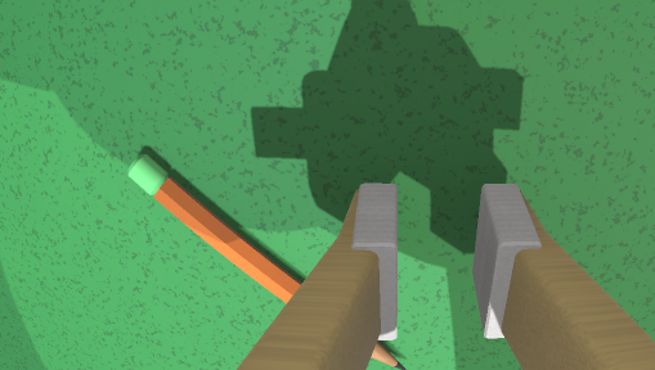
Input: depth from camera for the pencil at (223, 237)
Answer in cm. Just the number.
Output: 12.0
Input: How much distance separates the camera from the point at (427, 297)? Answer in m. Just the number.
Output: 0.124
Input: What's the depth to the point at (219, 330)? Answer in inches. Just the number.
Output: 5.7
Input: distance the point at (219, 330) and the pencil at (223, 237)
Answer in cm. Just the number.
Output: 4.3
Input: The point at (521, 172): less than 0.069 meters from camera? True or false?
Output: false
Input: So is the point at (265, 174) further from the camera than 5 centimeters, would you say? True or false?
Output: true
